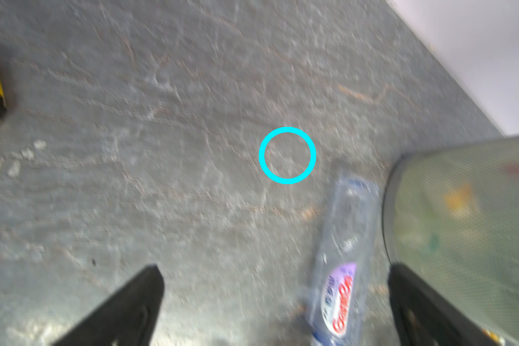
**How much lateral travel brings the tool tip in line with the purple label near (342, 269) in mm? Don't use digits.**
Right by seventy-six millimetres

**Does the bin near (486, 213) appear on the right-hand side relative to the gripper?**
Yep

